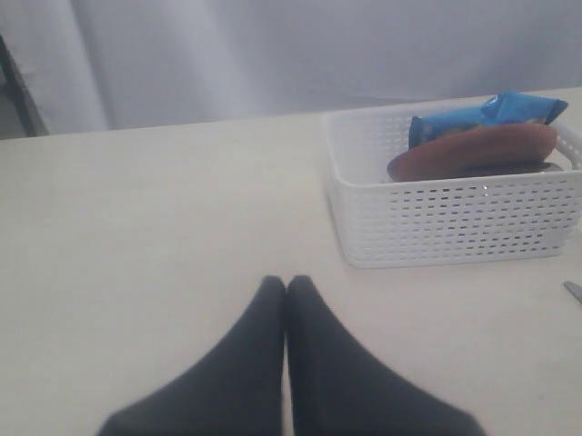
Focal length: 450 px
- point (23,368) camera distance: 33.3 cm
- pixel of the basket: (454,227)
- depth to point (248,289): 38.2 cm
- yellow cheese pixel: Can't see any yellow cheese
